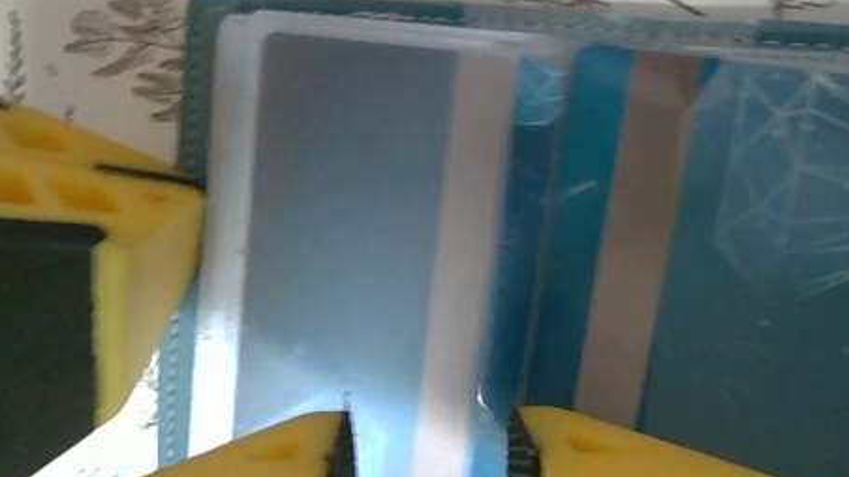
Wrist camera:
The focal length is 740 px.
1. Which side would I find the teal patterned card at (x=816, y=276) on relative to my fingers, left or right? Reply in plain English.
Pretty sure it's right.
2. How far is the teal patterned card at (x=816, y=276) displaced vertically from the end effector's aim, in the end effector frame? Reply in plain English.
Approximately 2.2 cm up.
